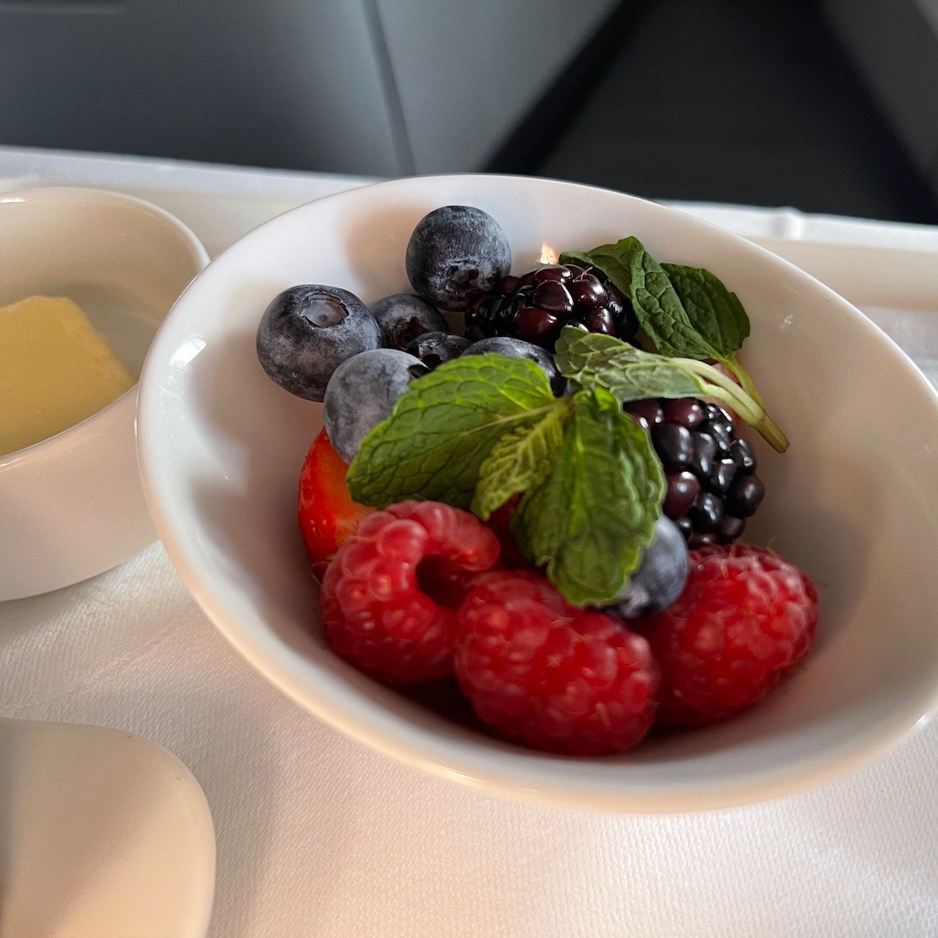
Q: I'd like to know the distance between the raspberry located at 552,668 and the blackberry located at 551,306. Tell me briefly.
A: roughly 5.4 centimeters
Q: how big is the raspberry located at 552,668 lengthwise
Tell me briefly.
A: 2.5 centimeters end to end.
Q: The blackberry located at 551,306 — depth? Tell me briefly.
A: Estimated at 15.6 centimeters.
